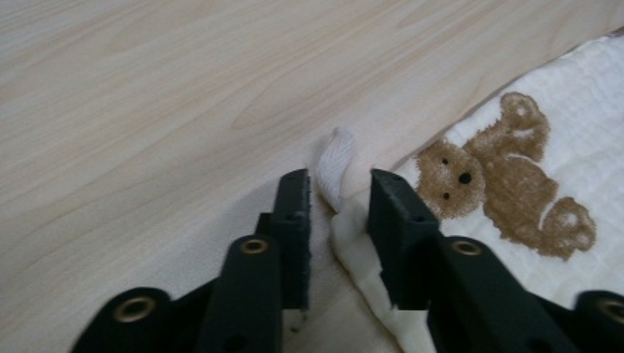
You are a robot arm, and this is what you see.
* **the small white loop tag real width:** 1.1 centimeters.
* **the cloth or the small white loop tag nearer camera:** The small white loop tag.
